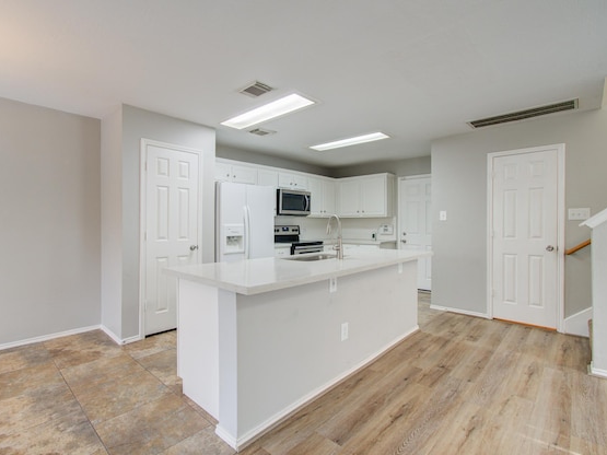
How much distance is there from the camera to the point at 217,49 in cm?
210

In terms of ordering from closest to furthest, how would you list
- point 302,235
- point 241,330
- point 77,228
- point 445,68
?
point 241,330
point 445,68
point 77,228
point 302,235

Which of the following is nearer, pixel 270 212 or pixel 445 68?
pixel 445 68

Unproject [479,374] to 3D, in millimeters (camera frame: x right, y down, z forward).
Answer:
(1371, 1152, 2500)

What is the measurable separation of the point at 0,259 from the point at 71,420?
1.98m

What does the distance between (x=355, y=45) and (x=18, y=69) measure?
256cm

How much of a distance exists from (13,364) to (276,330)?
96.1 inches

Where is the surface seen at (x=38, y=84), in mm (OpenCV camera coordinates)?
(-2258, -1215, 2547)

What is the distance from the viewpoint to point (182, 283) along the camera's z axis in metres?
2.14

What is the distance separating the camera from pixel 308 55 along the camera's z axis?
2192mm

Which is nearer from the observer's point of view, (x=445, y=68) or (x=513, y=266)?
(x=445, y=68)

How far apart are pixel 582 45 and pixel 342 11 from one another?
1681 mm

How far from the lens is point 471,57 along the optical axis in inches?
89.5

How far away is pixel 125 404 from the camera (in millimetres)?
1981

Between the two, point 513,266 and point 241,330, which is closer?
point 241,330

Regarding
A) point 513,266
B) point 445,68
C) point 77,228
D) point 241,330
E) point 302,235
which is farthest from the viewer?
point 302,235

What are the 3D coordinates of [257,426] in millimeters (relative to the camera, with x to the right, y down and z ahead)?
(-258, 1099, 1711)

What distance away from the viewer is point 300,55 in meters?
2.19

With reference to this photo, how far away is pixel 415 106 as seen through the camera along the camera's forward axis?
126 inches

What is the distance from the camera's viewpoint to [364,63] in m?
2.34

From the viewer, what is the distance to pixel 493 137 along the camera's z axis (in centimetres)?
392

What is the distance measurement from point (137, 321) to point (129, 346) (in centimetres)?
26

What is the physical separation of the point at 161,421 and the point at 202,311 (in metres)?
0.67
